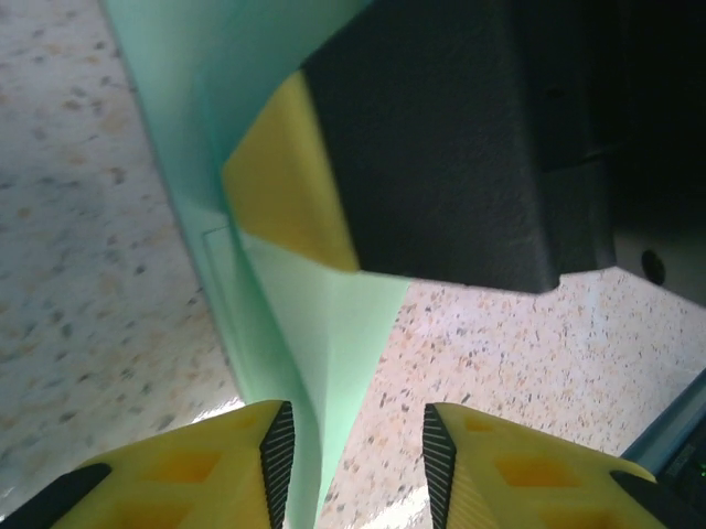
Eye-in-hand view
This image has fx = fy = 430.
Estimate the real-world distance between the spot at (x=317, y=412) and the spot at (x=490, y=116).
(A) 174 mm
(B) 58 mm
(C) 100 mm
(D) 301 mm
C
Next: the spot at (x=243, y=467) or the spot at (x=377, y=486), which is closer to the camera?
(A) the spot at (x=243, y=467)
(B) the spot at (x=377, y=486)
A
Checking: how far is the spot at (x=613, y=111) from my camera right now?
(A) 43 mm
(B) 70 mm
B
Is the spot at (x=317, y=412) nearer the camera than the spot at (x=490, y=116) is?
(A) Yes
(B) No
B
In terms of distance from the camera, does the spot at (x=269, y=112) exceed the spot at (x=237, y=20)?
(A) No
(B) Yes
A
